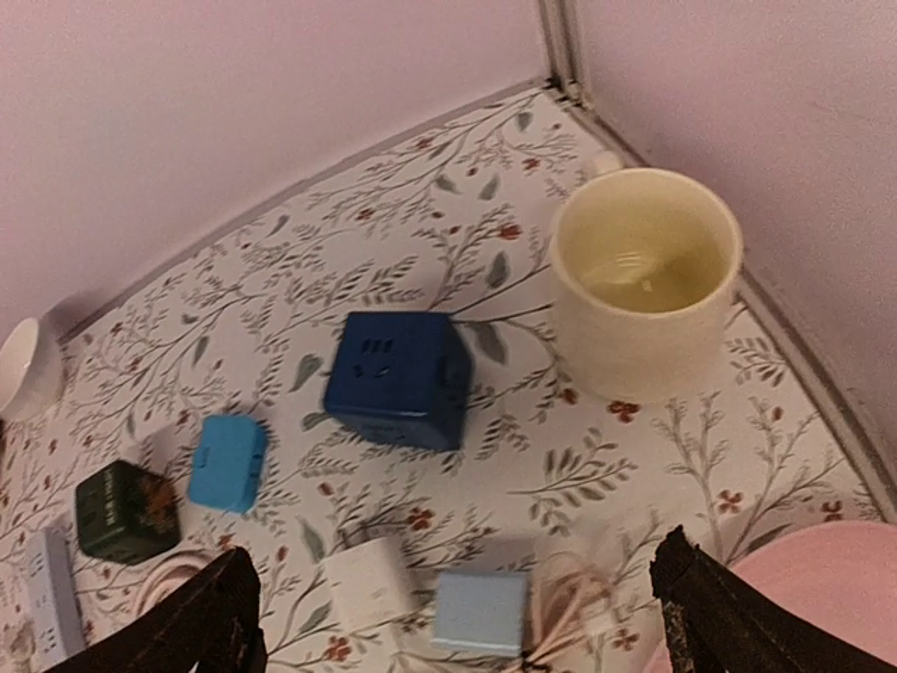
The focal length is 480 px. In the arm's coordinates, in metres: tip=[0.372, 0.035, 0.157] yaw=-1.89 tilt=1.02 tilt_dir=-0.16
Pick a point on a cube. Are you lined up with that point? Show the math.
Cube: at (402, 365)
Where the gripper would land if it went straight down: (528, 587)
Offset right in the picture ≈ -0.048 m
Offset up in the picture ≈ 0.105 m
Picture right, in the arm's axes = (cos(yaw), sin(yaw)) = (cos(-1.89), sin(-1.89)) = (-0.314, -0.949)
Picture up, in the arm's axes = (-sin(yaw), cos(yaw)) = (0.949, -0.314)
Move = offset right · picture right + offset up · picture up = -0.048 · (-0.314, -0.949) + 0.105 · (0.949, -0.314) = (0.115, 0.013) m
Target = tip + move = (0.372, 0.035) + (0.115, 0.013) = (0.487, 0.048) m
Distance to move = √(0.115² + 0.013²) = 0.116 m
Lined up (within 0.02 m)? 0.116 ≥ 0.02, so no
